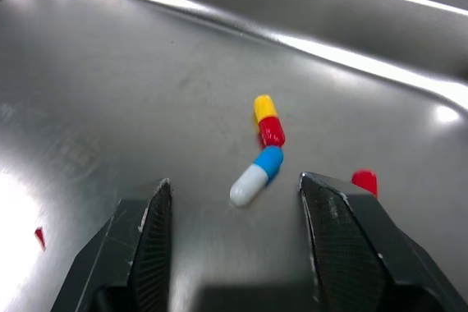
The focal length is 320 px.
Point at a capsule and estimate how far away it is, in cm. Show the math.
Location: (260, 172)
Edges: (233, 203), (280, 149)
Span in pixels = sqrt((280 - 233)**2 + (203 - 149)**2) = 72 px
Actual span ~ 2.4 cm
Distance = focal length * actual span / span in pixels = 320 * 2.4 / 72 = 10.7 cm
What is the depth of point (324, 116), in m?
0.12
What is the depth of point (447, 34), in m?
0.11
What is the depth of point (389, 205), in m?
0.10
